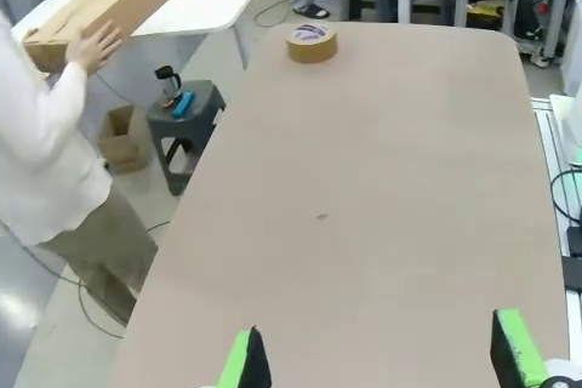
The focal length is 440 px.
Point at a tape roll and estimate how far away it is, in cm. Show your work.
Position in the image: (313, 40)
Edges: (287, 43), (336, 43)
Size in pixels = 336 - 287 = 49 px
True size: about 10.3 cm
Depth = focal length * true size / size in pixels = 440 * 10.3 / 49 = 92.5 cm
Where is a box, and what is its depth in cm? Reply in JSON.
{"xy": [125, 137], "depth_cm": 186.9}
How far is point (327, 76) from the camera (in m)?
0.869
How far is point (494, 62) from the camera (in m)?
0.869
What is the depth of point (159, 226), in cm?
178.2
